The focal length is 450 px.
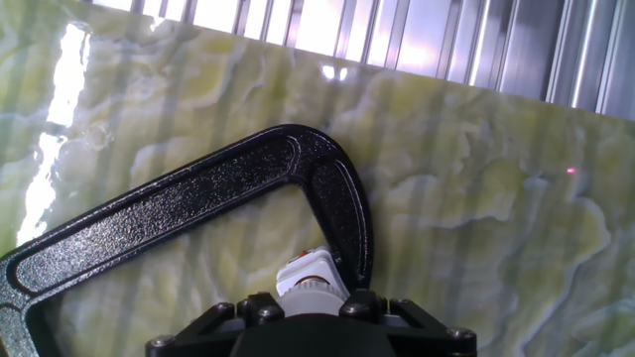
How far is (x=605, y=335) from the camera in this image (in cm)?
33.7

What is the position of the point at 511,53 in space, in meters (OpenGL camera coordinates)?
(0.145, 0.092, -0.342)

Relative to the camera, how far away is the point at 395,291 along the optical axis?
13.29 inches

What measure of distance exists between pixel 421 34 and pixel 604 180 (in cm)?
17.7

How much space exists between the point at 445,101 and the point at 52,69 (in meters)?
0.30

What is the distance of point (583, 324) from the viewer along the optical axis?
337 millimetres

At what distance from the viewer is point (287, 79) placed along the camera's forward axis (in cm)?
34.1

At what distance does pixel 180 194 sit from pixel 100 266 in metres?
0.08

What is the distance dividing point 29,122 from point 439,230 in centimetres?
32.1

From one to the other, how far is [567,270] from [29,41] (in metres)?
0.44

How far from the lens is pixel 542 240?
338 mm

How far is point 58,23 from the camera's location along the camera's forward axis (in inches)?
13.49

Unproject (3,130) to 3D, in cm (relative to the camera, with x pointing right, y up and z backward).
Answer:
(-24.1, 3.4, -34.1)

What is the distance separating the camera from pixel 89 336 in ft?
1.11

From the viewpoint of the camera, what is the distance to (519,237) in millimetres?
338

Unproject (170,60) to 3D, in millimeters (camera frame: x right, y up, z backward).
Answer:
(-114, 86, -342)

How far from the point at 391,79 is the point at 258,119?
10.5 cm

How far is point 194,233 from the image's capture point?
34.0 centimetres
